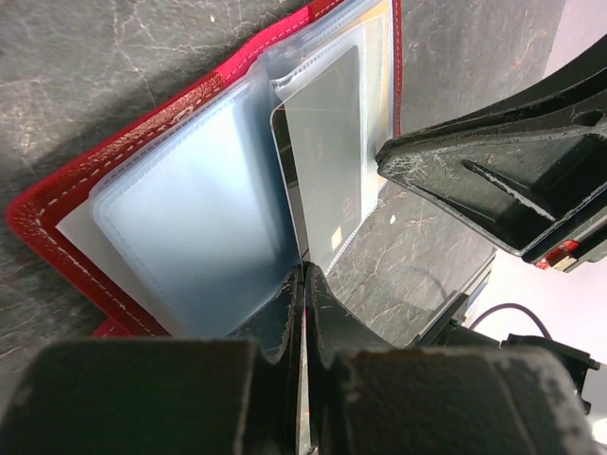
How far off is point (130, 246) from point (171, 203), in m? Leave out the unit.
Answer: 0.014
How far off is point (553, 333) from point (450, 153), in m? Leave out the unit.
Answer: 0.672
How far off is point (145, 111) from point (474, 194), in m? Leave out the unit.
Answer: 0.143
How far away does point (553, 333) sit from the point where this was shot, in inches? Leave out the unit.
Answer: 26.2
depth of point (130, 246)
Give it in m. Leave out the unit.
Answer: 0.089
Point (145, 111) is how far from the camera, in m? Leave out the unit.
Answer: 0.092
